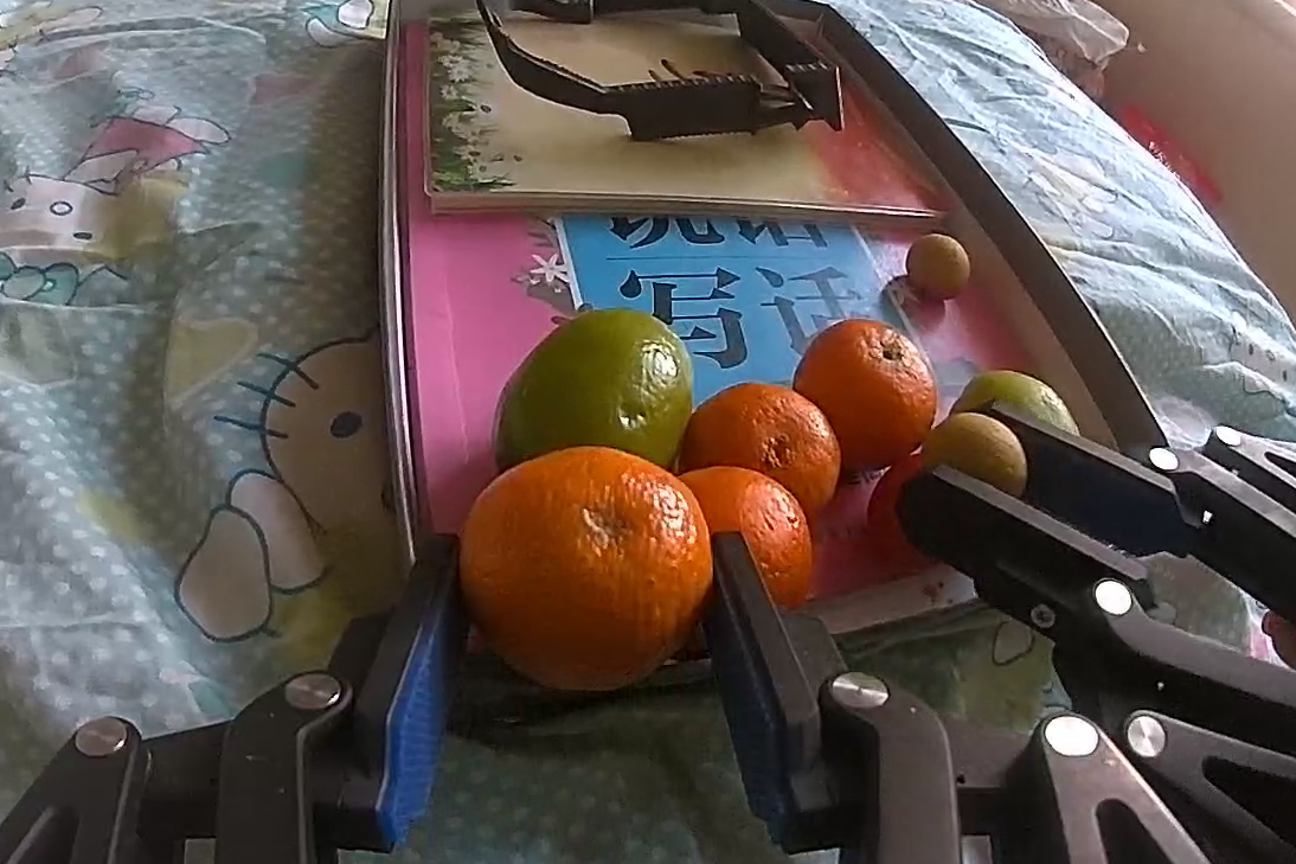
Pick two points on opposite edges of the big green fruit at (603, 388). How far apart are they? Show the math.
Physical size ≈ 4.1 cm
Opposite edges: (504, 390), (693, 387)
Size in pixels = sqrt((693 - 504)^2 + (390 - 387)^2) = 189 px
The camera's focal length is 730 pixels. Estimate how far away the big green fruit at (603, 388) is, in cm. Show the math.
Distance from the camera = focal length * physical size / size in pixels = 730 * 4.1 / 189 = 15.8 cm
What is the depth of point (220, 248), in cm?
18.7
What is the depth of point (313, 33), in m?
0.286
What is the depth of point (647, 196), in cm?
23.9
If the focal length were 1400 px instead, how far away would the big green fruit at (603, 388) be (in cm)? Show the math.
Distance from the camera = focal length * physical size / size in pixels = 1400 * 4.1 / 189 = 30.4 cm
